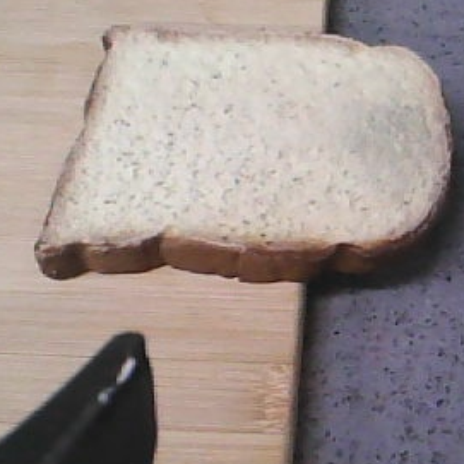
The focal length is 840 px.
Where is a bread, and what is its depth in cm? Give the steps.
Position in the image: (257, 156)
Edges: (70, 151), (449, 158)
Span in the image = √((449 − 70)² + (158 − 151)²) = 379 px
Real span ≈ 13.6 cm
Depth = focal length × real span / span in the image = 840 × 13.6 / 379 = 30.1 cm
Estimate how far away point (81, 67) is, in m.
0.35
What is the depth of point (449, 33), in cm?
39.0
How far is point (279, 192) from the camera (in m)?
0.29
